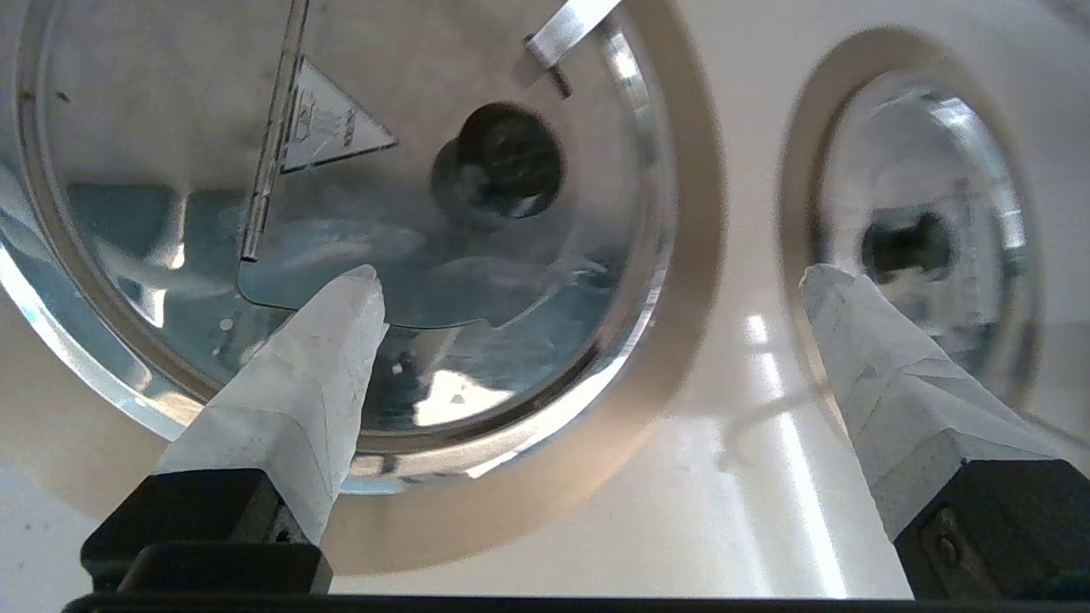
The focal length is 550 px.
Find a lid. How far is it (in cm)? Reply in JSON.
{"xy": [467, 175], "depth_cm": 22.2}
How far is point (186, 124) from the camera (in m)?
0.184
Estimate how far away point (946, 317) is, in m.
0.372
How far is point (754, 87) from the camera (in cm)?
31.5
